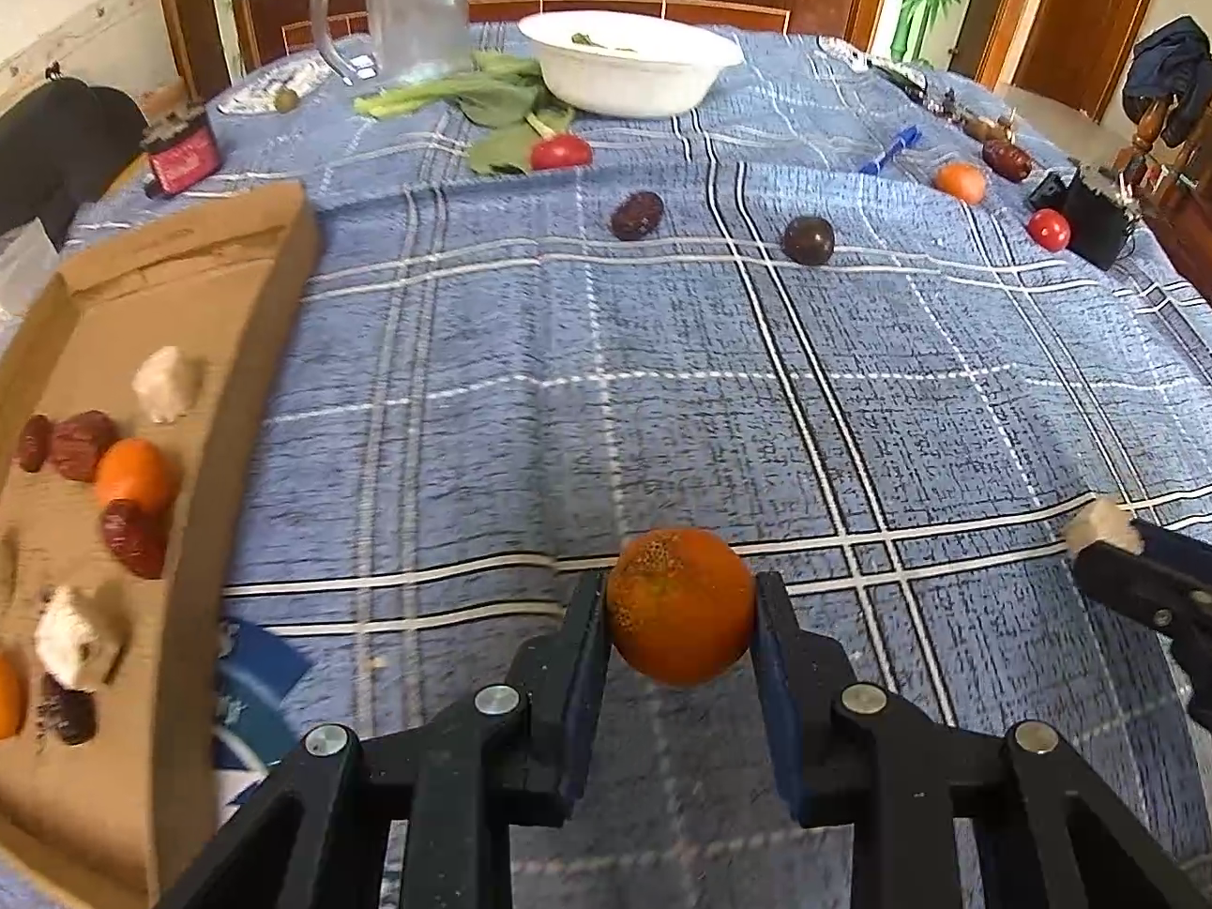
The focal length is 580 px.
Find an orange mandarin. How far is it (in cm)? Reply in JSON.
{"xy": [681, 604], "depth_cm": 9.9}
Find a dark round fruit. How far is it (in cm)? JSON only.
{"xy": [808, 240], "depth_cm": 25.4}
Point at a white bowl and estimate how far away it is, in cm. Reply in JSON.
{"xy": [632, 62], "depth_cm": 28.3}
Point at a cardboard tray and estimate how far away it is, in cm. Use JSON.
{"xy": [243, 332], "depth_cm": 15.9}
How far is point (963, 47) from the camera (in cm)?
81.5
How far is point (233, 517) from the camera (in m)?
0.151
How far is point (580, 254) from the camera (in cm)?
24.7
